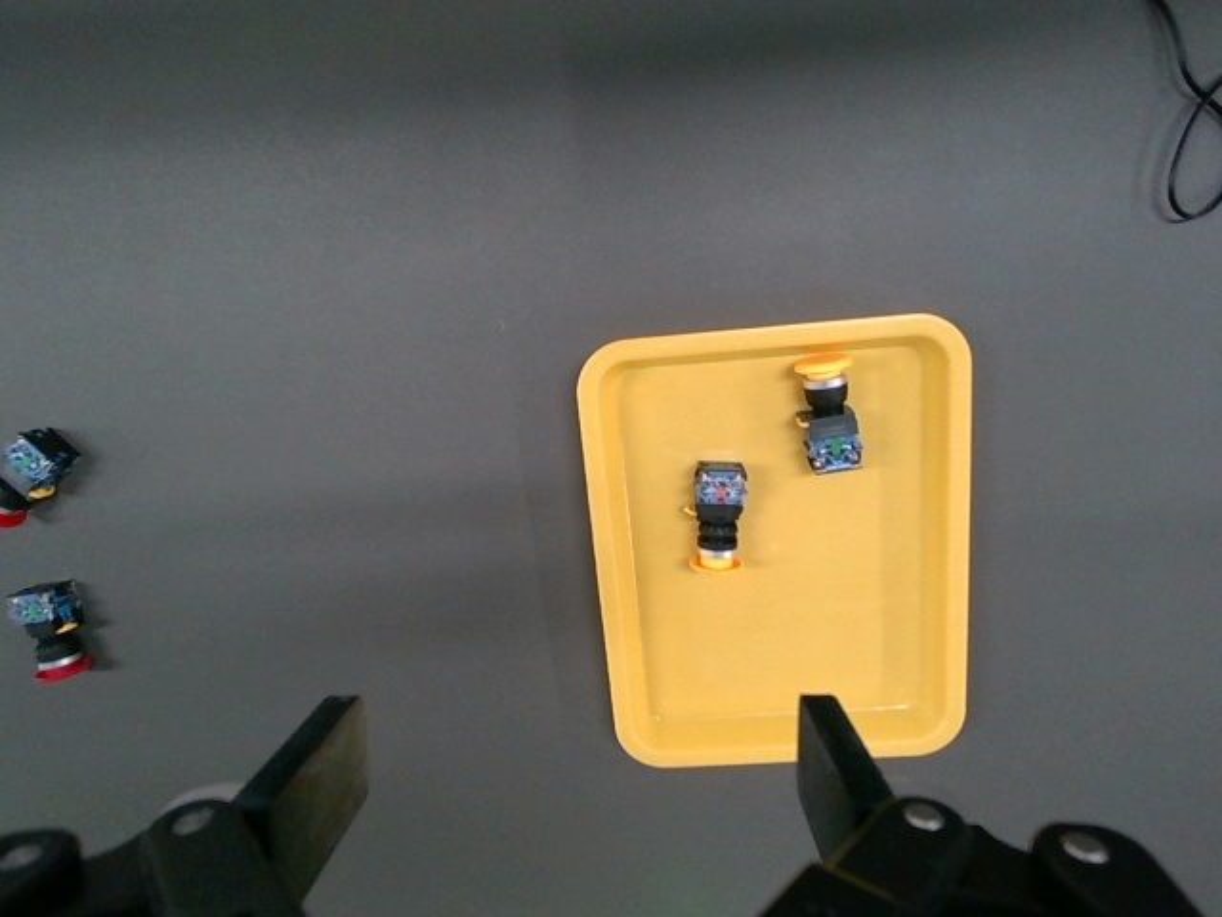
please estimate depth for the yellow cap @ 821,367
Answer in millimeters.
494 mm
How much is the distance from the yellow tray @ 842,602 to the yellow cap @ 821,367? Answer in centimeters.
19 cm
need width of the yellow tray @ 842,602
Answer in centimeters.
26 cm
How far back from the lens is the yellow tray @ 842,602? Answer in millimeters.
565 mm
